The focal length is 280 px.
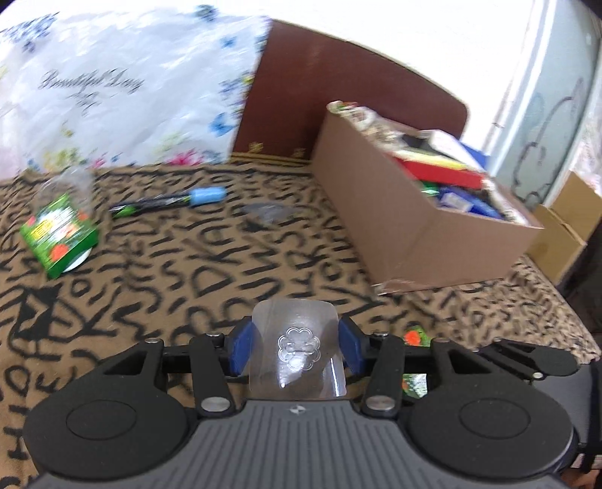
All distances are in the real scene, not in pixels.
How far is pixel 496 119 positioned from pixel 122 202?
898 mm

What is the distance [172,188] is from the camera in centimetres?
31.3

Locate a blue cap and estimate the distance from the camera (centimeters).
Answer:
(208,195), 30.5 centimeters

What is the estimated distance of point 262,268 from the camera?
0.855 feet

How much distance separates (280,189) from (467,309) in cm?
29.3

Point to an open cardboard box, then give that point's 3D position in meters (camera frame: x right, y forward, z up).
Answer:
(421, 222), at (0.107, 0.222, 0.028)

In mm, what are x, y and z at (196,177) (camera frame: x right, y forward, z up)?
(-131, 342, 101)

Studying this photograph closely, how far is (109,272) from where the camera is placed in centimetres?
19.4

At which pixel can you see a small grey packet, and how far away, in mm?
(269,213), 322 mm

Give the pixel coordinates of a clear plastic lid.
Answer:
(297,346)

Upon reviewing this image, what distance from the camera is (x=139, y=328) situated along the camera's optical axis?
0.566 feet

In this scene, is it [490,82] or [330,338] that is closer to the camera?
[330,338]

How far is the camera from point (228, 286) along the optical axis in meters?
0.233

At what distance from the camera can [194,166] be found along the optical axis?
1.226ft

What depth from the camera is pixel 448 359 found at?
73 mm

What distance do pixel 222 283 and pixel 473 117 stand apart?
2.400 ft

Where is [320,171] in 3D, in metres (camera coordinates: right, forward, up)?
(0.036, 0.399, 0.123)

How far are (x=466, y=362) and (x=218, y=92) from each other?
1.314 feet

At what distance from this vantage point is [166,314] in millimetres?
189

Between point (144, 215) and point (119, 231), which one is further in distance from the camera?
point (144, 215)

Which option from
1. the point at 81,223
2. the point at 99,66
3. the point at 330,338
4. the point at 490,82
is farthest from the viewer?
the point at 490,82
